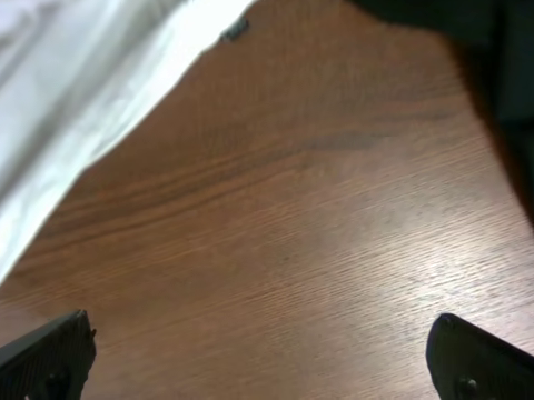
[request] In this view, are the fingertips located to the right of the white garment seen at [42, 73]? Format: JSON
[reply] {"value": true}
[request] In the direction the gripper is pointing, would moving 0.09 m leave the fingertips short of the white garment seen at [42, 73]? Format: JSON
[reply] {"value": true}
